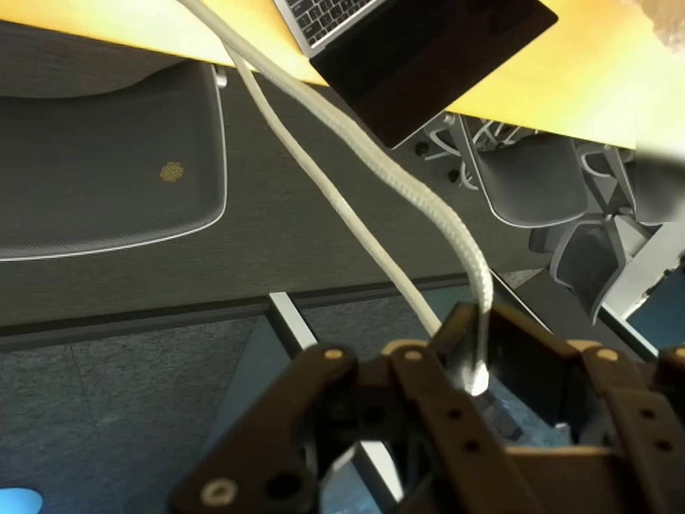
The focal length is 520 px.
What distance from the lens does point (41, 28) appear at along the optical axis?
0.616 metres

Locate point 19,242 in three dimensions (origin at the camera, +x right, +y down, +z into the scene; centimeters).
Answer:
(-33.5, -1.5, 57.8)

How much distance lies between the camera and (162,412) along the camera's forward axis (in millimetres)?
2941

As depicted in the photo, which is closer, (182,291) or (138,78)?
(138,78)

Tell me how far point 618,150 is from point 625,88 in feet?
0.920

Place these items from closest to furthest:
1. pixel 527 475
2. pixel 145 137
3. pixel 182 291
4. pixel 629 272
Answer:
pixel 527 475
pixel 145 137
pixel 182 291
pixel 629 272

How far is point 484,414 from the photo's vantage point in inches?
3.72

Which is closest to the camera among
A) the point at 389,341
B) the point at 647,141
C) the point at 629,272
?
the point at 647,141

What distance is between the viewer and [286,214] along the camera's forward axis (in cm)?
238.1

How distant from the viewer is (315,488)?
8.7 cm

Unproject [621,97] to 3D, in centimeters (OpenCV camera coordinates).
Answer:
(74.4, -42.6, 134.0)

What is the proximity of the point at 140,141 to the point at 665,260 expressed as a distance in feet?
14.279

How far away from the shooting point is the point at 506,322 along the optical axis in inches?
5.77

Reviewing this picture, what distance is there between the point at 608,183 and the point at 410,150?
0.913 metres

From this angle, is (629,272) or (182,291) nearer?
(182,291)

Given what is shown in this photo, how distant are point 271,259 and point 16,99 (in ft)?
6.015

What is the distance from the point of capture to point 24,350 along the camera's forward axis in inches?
85.94

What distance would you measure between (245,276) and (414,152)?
1.013 meters

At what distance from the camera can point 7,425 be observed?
2.417 metres

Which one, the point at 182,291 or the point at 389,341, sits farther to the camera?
the point at 389,341

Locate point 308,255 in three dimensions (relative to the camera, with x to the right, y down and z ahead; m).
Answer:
(-0.167, -0.009, 2.661)

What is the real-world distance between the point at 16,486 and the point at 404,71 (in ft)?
9.820

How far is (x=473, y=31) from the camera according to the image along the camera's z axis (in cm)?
72.6
